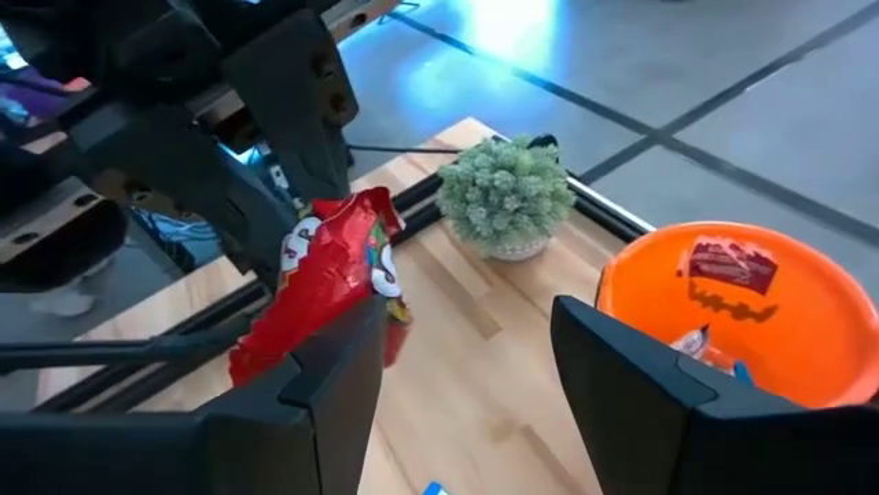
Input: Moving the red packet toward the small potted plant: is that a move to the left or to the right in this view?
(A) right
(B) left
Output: (A) right
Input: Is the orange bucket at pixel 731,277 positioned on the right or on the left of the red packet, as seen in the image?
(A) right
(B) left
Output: (A) right
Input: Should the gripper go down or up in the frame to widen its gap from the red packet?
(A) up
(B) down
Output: (B) down
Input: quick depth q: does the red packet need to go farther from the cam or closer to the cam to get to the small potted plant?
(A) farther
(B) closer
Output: (A) farther
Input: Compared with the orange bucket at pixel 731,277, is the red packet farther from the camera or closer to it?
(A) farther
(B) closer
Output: (B) closer
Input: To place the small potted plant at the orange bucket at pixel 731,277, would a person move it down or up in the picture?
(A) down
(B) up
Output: (A) down
